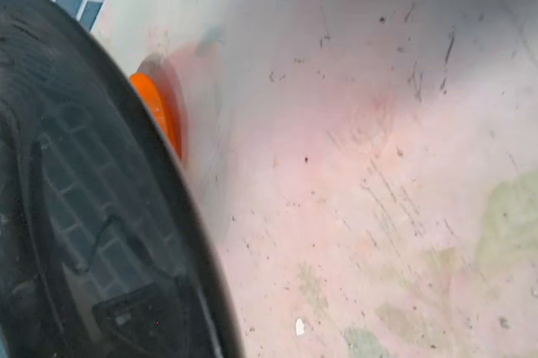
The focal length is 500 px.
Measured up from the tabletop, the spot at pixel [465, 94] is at 0.0 centimeters.
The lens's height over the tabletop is 21.2 centimeters.
